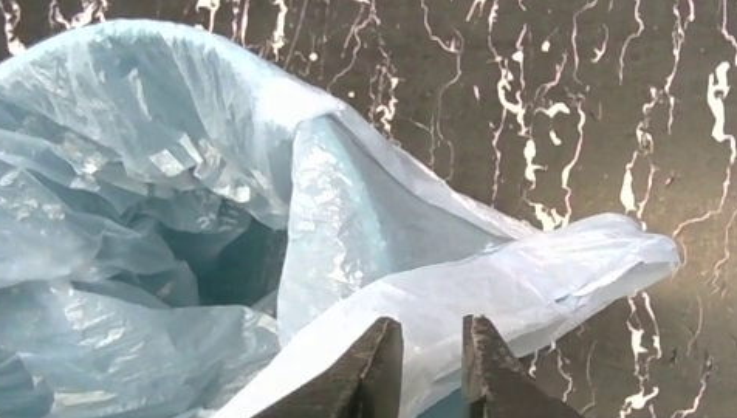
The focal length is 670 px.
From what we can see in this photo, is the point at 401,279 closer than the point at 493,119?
Yes

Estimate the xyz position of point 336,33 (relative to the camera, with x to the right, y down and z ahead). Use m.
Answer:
(-0.023, -0.140, 0.556)

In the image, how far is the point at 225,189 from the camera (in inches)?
12.29

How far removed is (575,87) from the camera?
466mm

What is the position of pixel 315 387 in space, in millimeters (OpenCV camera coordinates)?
(-8, 27, 101)

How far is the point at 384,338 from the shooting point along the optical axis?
128 mm

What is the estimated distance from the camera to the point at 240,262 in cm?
42.5

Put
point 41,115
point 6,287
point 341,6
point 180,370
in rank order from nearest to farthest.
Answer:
point 41,115 < point 6,287 < point 180,370 < point 341,6

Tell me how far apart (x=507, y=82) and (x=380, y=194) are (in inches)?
11.79

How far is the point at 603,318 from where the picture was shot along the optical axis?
43.5 cm

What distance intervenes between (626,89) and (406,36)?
0.17m

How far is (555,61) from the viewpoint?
0.47 m

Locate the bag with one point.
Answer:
(550, 277)

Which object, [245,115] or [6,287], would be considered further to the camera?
[6,287]

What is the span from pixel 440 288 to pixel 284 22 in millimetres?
425

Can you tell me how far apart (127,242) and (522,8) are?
31.8 centimetres

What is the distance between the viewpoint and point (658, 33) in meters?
0.45

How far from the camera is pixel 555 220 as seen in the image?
18.09 inches
